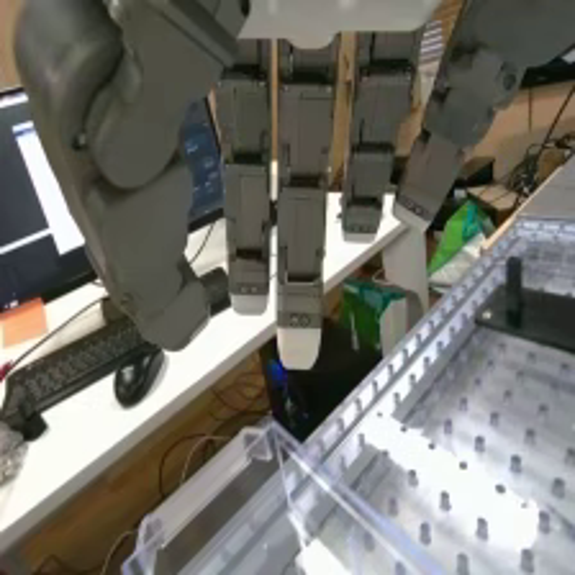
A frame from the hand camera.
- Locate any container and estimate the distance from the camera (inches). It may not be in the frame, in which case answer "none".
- 214,506, 8 inches
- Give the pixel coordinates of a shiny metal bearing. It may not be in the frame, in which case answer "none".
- none
